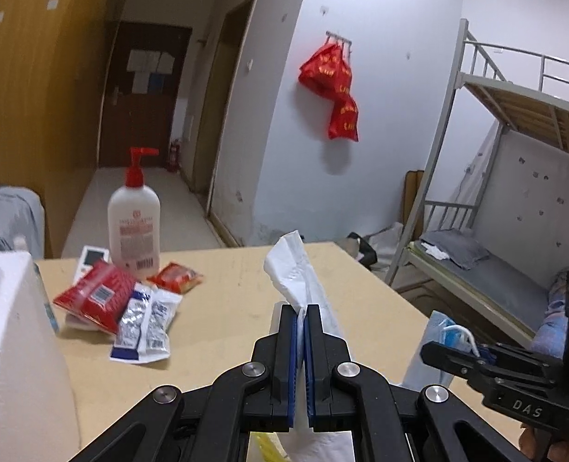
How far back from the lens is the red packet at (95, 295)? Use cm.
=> That's 27.9 cm.
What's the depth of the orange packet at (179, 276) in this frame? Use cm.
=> About 39.4 cm from the camera.
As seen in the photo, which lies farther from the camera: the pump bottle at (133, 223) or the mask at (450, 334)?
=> The pump bottle sits farther back.
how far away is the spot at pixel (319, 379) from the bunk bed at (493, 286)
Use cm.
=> Roughly 168.1 cm.
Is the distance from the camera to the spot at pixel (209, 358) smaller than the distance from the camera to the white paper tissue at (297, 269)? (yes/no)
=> no
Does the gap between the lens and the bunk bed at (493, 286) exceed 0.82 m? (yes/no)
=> yes
